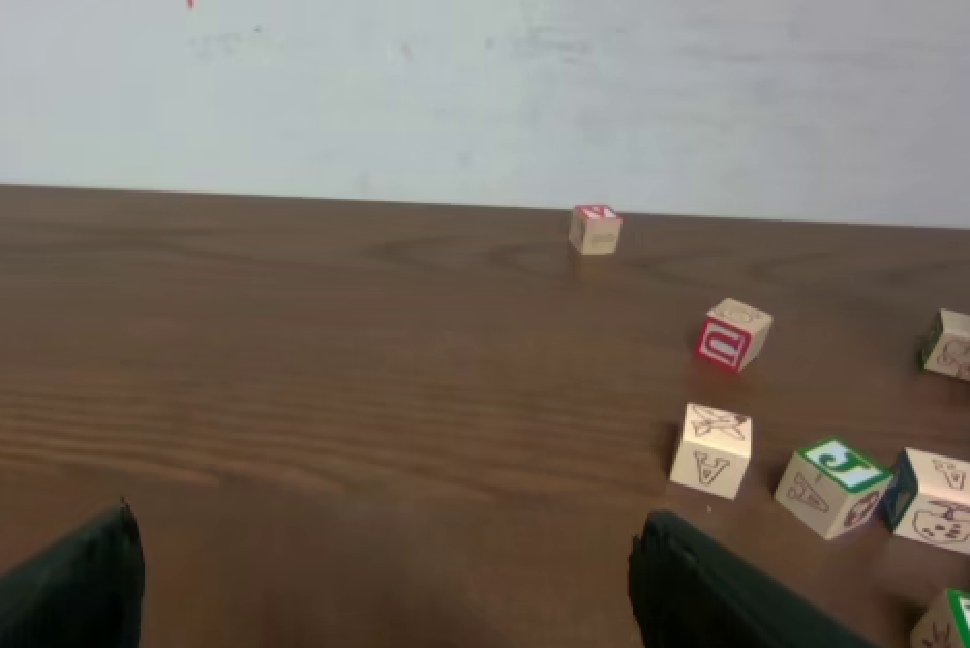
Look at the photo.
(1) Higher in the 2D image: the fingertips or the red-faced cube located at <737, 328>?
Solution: the red-faced cube located at <737, 328>
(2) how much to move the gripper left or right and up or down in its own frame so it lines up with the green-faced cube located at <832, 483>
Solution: right 194 mm, down 125 mm
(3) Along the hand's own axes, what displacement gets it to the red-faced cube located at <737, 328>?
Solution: right 203 mm, down 110 mm, forward 275 mm
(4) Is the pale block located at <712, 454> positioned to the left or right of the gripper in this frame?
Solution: right
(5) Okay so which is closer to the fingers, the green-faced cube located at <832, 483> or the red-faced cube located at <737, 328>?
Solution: green-faced cube
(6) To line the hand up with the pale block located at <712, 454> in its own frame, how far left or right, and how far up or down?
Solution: right 150 mm, down 125 mm
